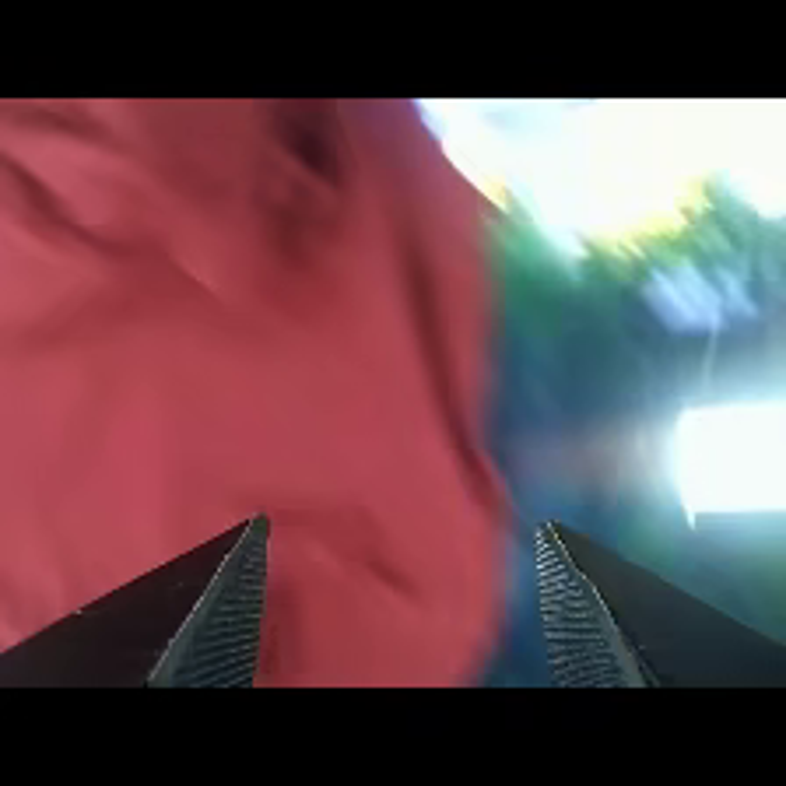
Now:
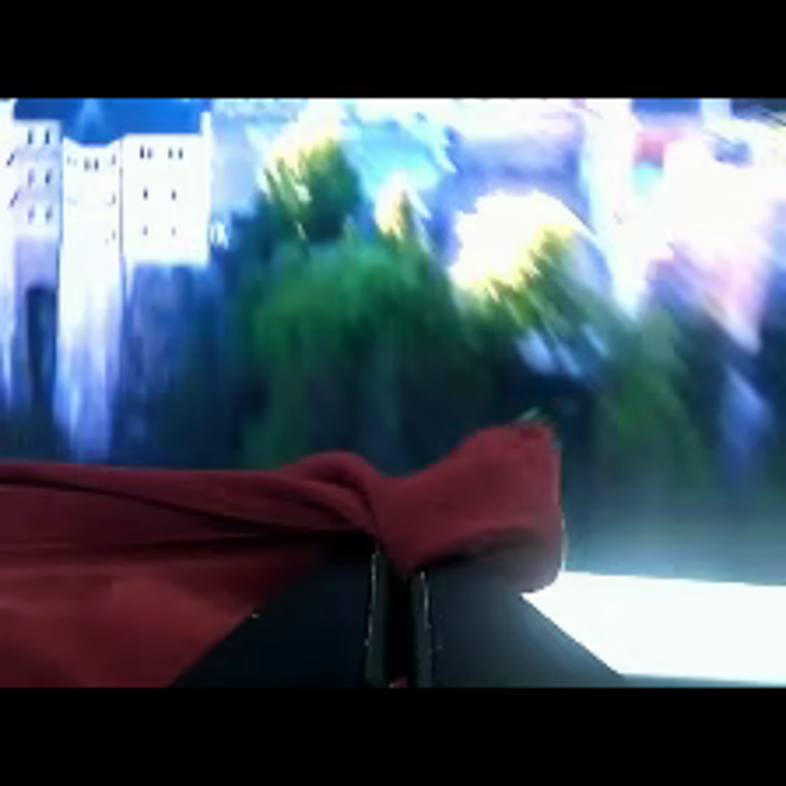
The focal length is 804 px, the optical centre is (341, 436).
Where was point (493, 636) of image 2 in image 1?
on the gripper
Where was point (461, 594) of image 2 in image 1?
on the gripper
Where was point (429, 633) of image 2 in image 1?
on the gripper
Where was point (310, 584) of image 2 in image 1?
on the gripper
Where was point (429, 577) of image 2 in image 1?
on the gripper
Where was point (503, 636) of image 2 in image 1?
on the gripper
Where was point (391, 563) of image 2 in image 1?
on the gripper
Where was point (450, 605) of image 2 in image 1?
on the gripper
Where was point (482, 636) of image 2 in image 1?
on the gripper
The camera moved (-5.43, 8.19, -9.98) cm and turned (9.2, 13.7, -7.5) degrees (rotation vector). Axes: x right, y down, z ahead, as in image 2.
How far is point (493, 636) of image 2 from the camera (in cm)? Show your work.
In image 1: it moves with the camera, so can't triangulate
Depth ≈ 10.7 cm
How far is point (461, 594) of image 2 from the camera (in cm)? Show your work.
In image 1: it moves with the camera, so can't triangulate
Depth ≈ 12.2 cm
